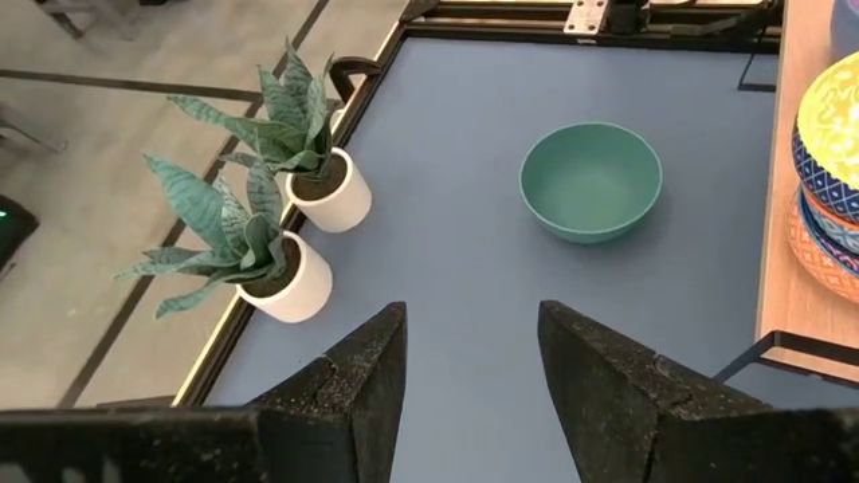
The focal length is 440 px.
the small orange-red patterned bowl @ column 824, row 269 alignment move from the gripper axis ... right 23.4 centimetres and down 5.0 centimetres
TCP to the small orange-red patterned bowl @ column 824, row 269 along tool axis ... 15.2 centimetres
